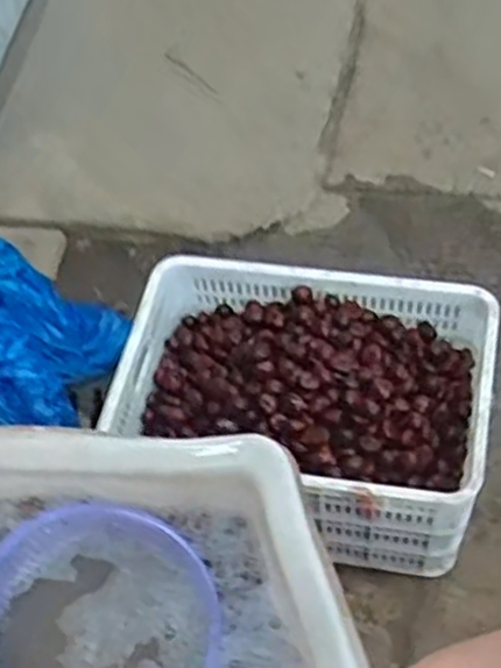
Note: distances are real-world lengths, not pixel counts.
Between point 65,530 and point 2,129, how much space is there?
139.6cm

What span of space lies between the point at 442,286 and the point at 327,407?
306 millimetres

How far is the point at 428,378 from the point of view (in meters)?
1.487

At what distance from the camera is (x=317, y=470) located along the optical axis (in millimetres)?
1334

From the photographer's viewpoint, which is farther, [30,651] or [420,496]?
[420,496]

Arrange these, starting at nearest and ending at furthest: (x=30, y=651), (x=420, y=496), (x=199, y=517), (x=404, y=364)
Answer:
(x=30, y=651) → (x=199, y=517) → (x=420, y=496) → (x=404, y=364)

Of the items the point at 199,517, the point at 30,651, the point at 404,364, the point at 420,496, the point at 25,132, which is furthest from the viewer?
the point at 25,132

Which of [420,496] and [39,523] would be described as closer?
[39,523]

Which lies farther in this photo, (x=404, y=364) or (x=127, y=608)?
(x=404, y=364)

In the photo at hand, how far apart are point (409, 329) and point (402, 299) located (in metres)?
0.058

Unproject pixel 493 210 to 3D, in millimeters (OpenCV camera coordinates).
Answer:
(585, -292, 2043)

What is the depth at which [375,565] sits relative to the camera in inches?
60.15

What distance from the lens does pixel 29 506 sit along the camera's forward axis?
1.051m

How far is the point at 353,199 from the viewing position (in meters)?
2.156

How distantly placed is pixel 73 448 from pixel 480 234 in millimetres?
1320

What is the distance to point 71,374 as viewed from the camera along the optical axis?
6.081 ft

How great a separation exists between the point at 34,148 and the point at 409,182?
0.933 meters

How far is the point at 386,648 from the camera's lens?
4.687 feet

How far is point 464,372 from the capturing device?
1.523 m

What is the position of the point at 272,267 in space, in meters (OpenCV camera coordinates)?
(0.040, -0.118, 1.551)

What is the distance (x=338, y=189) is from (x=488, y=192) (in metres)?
0.371

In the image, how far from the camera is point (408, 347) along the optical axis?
152.1 centimetres

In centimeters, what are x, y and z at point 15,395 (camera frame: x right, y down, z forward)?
(-49.7, 13.3, 177.0)
